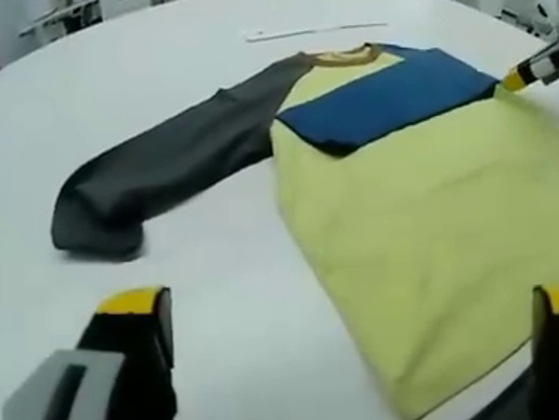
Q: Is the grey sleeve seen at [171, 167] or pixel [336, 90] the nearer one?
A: the grey sleeve seen at [171, 167]
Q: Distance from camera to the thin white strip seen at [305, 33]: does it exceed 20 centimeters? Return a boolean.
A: true
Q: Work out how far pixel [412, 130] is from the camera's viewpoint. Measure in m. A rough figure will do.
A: approx. 0.29 meters
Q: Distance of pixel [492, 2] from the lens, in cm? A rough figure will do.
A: approx. 289 centimeters
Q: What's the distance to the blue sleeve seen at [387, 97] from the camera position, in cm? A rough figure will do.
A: approx. 33 centimeters
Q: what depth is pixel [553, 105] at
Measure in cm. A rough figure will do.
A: approx. 31 centimeters
